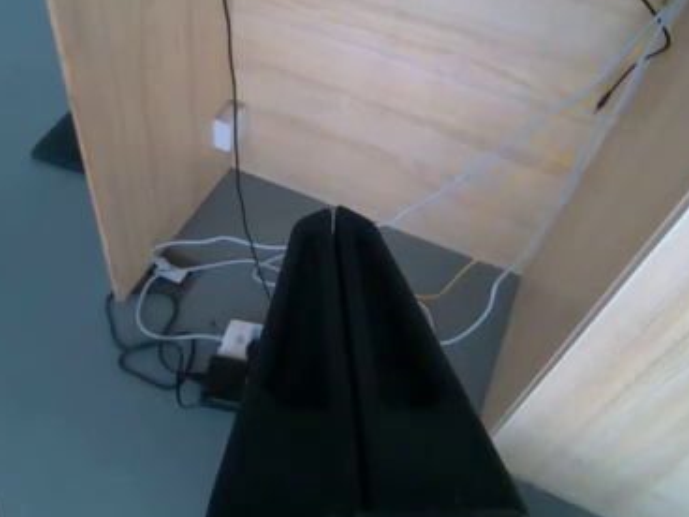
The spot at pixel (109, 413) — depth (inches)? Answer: Its depth is about 42.7 in.
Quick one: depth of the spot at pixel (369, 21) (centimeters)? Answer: The depth is 110.1 cm.
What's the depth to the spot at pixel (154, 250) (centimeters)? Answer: Approximately 124.2 cm.
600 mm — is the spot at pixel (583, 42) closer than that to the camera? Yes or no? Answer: No
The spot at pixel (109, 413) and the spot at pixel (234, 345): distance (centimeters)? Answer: Straight line: 25.4 cm.
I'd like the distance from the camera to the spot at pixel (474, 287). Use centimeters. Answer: Looks like 137.6 cm.
